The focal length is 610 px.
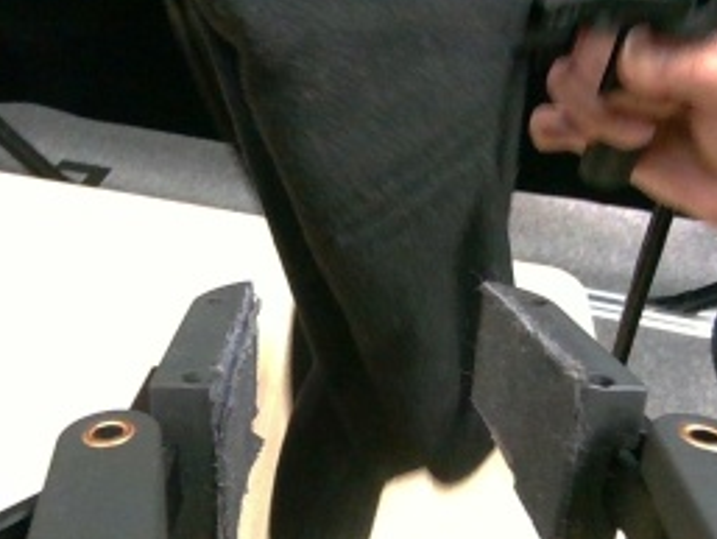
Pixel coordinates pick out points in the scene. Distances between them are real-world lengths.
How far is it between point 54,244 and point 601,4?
374 millimetres

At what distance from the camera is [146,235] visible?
0.442 meters

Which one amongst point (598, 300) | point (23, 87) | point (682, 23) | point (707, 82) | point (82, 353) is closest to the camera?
point (682, 23)

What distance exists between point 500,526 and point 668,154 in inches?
7.87

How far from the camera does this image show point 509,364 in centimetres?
9.7

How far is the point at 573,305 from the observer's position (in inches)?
17.72

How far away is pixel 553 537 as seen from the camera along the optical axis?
82 millimetres

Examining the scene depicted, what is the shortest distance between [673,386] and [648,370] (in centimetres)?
5.8

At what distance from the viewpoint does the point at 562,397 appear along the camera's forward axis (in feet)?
0.263

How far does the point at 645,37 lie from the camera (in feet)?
0.772

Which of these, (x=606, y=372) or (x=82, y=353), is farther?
(x=82, y=353)

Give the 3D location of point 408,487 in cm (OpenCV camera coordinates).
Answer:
(2.6, 11.5, 31.9)

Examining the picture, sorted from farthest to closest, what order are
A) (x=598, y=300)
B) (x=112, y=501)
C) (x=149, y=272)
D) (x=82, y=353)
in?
(x=598, y=300) → (x=149, y=272) → (x=82, y=353) → (x=112, y=501)

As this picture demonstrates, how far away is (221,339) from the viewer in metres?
0.085

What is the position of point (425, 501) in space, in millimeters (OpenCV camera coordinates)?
(35, 121, 314)

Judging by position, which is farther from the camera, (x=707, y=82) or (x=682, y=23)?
(x=707, y=82)

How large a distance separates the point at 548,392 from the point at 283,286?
347mm

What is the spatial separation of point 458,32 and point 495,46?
14mm

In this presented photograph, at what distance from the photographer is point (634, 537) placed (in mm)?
73

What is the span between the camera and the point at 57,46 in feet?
4.155

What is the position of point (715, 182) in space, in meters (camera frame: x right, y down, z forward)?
(0.168, -0.040, 0.298)

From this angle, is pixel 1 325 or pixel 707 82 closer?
pixel 707 82

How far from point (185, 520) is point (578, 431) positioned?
52mm
